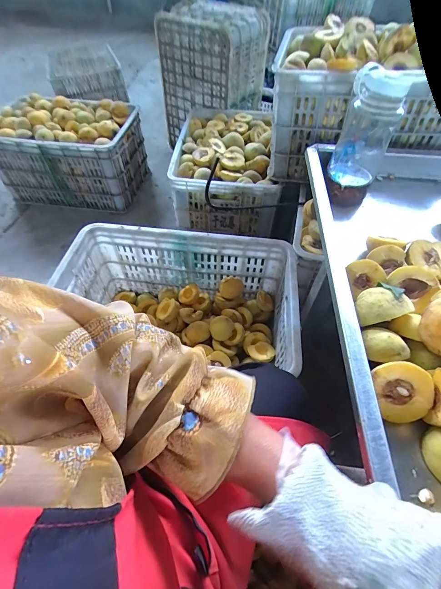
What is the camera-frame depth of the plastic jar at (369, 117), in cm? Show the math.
Opposite edges: (380, 65), (343, 186)
Physical size across the line of sight ≈ 22.3 cm
Apparent size = sqrt((380 - 343)^2 + (186 - 65)^2) = 127 px
Focal length ≈ 290 px
Distance from the camera = focal length * physical size / apparent size = 290 * 22.3 / 127 = 50.9 cm
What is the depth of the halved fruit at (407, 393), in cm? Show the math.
Opposite edges: (374, 389), (435, 389)
Physical size across the line of sight ≈ 7.1 cm
Apparent size = 435 - 374 = 61 px
Distance from the camera = focal length * physical size / apparent size = 290 * 7.1 / 61 = 33.8 cm
